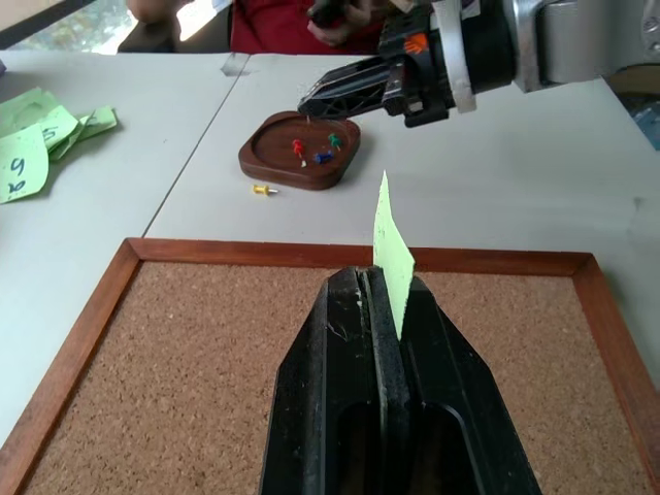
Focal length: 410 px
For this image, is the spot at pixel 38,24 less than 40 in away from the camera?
yes
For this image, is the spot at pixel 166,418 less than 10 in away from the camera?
yes
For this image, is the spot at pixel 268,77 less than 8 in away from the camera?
no
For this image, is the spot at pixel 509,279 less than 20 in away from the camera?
yes
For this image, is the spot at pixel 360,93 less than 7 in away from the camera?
no
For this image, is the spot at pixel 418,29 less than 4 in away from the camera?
no
